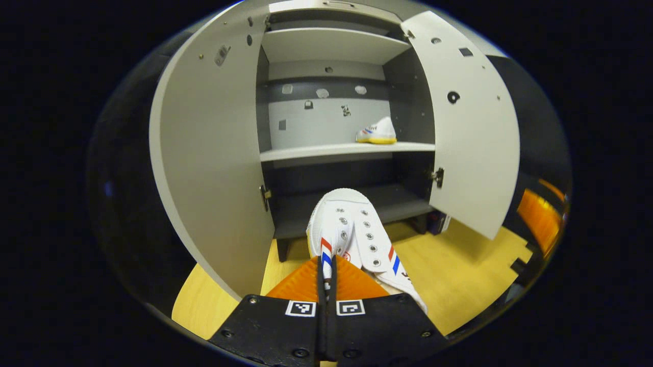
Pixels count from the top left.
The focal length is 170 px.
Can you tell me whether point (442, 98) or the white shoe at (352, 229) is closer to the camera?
white shoe at (352, 229)
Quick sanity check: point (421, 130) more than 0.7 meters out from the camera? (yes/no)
no
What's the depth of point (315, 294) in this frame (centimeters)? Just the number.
8
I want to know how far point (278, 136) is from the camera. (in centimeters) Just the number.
59
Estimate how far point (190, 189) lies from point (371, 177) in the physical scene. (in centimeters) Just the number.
66
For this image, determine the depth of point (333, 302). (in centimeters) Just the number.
7
